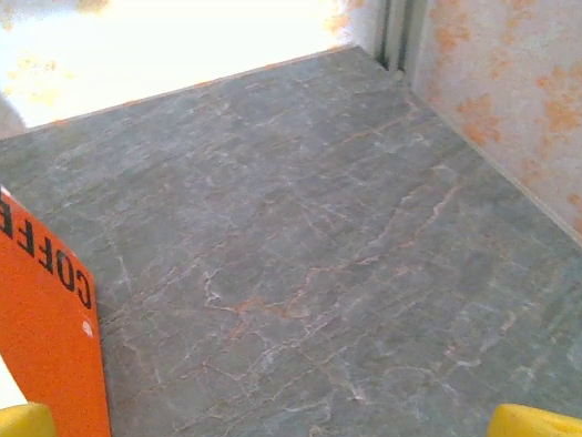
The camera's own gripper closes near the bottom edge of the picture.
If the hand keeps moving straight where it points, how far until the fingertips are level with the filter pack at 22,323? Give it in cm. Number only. 7.5
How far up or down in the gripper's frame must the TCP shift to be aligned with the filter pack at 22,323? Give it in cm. 2.4 down
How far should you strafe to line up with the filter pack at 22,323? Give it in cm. 9.9 left
